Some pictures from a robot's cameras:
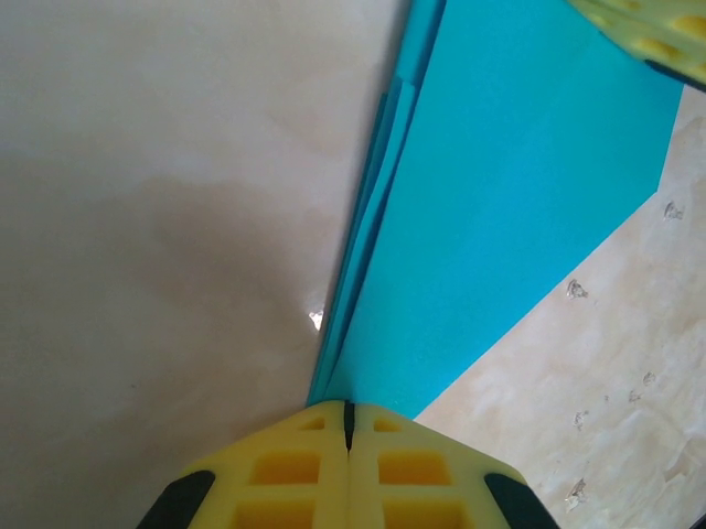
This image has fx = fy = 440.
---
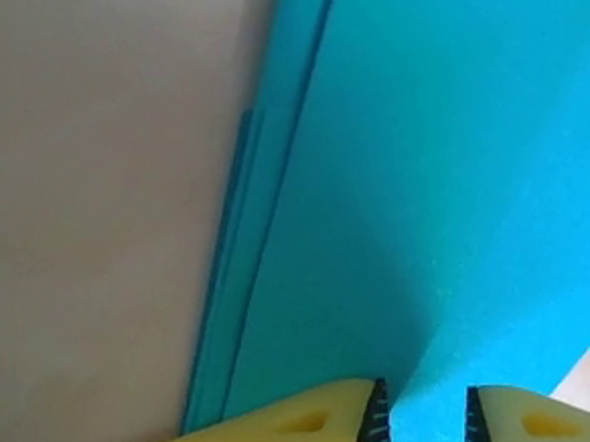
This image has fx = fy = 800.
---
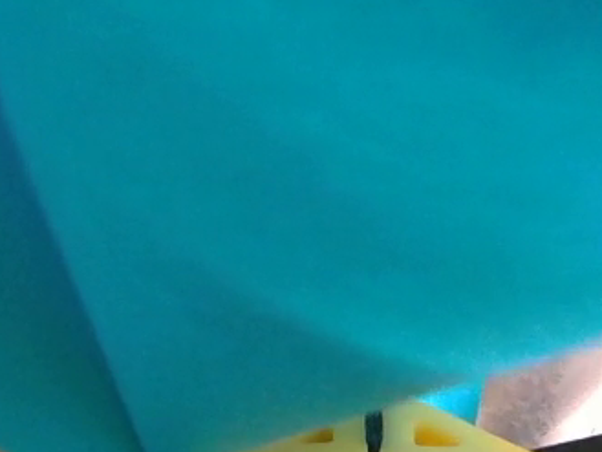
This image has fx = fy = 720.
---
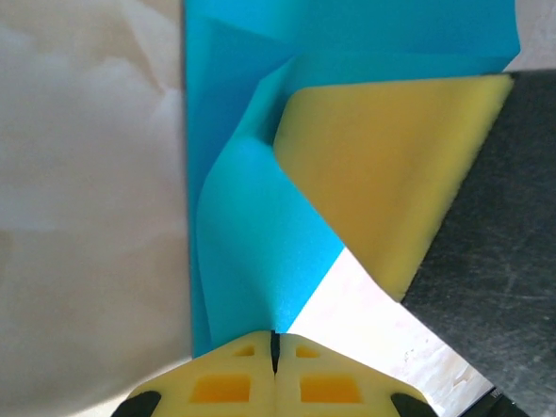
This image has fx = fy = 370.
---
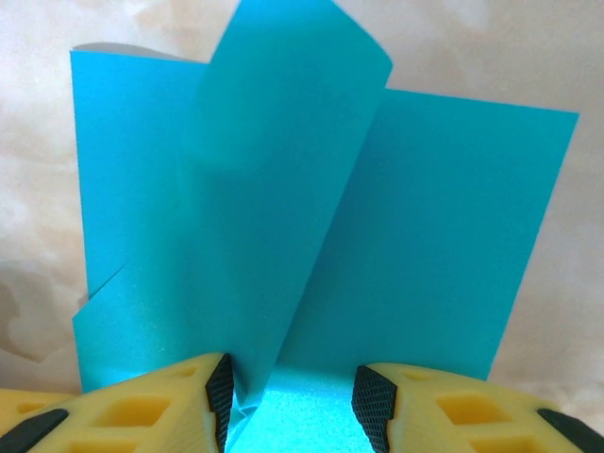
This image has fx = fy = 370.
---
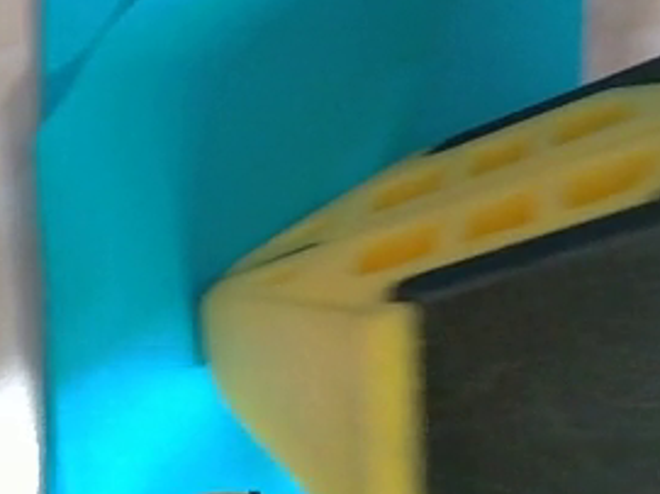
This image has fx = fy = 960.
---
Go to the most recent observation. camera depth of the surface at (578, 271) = 86 millimetres
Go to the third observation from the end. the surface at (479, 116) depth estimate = 49 millimetres
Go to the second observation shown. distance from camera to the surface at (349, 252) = 87 millimetres
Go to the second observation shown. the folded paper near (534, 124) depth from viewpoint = 95 millimetres
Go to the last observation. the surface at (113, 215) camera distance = 114 millimetres
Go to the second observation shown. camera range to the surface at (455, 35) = 82 millimetres
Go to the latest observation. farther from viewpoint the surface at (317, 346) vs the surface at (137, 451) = the surface at (137, 451)
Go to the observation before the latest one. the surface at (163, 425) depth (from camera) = 61 millimetres
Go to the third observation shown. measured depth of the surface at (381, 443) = 79 millimetres
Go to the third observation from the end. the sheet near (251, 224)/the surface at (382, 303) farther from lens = the surface at (382, 303)
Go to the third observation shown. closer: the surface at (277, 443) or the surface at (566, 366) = the surface at (277, 443)
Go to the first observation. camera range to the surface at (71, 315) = 63 millimetres
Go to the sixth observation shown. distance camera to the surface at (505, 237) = 97 millimetres
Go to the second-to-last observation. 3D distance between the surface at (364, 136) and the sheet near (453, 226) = 24 millimetres
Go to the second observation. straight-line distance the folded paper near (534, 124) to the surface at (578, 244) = 24 millimetres
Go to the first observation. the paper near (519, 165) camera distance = 101 millimetres
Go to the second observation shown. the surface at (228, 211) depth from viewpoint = 77 millimetres
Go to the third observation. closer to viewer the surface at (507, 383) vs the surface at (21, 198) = the surface at (21, 198)
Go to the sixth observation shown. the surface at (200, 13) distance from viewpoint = 117 millimetres
